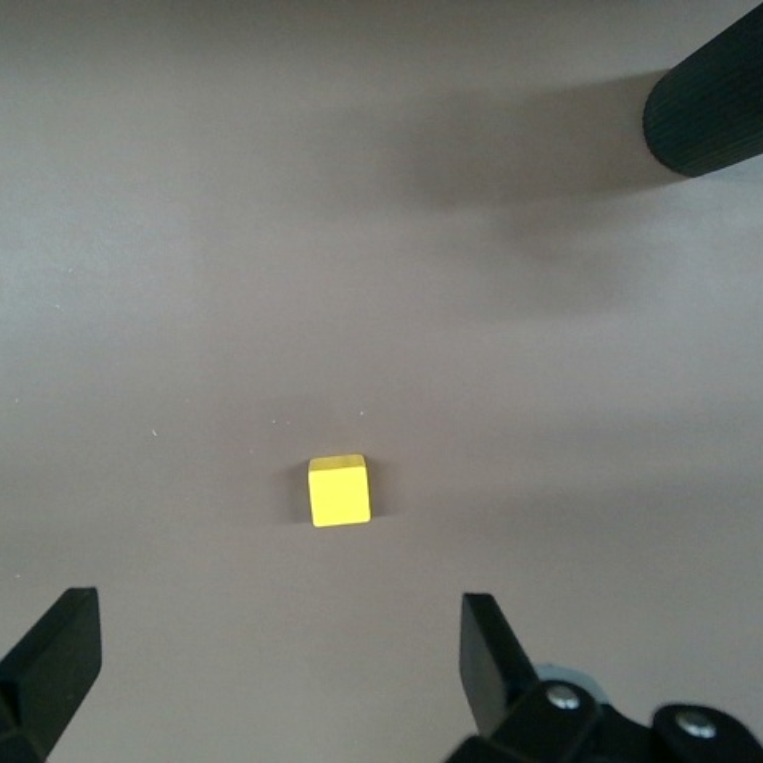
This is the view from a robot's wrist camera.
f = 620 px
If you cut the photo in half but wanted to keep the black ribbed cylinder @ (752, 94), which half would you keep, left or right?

Right

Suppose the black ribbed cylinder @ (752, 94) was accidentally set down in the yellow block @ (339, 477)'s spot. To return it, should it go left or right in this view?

Right

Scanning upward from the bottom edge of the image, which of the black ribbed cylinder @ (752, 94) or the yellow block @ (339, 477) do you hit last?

The black ribbed cylinder

